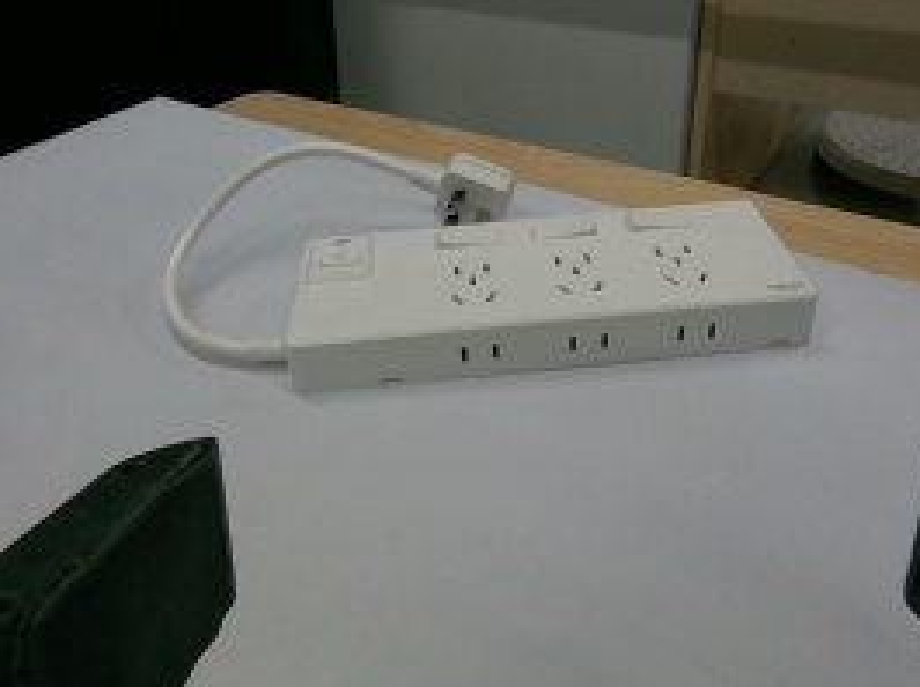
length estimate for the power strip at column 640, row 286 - 21 cm.
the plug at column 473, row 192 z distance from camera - 38 cm.
